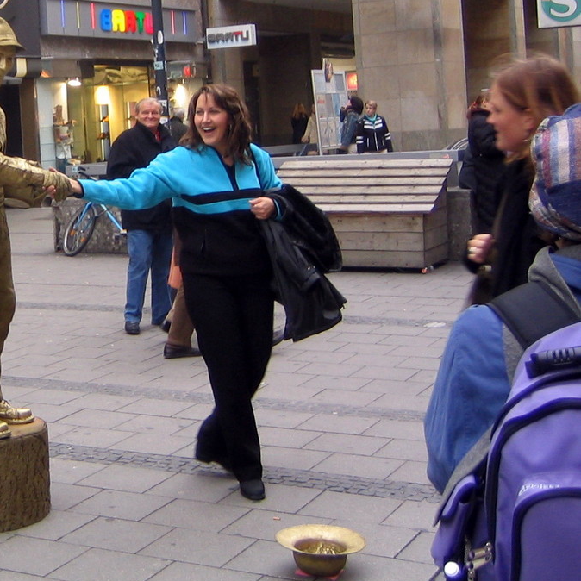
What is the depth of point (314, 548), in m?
4.195
